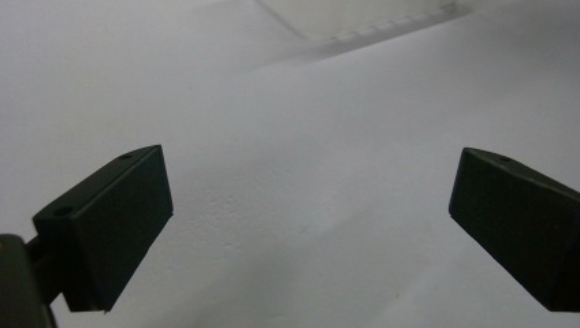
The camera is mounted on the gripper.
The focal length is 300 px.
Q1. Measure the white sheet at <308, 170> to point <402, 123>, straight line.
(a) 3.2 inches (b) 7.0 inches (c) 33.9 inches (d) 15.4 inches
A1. a

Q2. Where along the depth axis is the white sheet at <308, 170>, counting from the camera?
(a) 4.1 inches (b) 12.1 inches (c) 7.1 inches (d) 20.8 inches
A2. c

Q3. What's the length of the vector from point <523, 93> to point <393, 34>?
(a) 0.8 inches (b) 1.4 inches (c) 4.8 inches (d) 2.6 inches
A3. c

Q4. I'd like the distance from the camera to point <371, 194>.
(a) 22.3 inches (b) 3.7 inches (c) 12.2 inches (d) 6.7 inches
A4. d

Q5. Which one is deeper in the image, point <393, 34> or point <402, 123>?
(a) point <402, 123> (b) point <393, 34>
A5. b

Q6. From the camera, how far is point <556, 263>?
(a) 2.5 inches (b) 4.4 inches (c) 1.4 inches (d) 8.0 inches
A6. a

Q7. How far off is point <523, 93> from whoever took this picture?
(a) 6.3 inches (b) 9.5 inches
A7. b

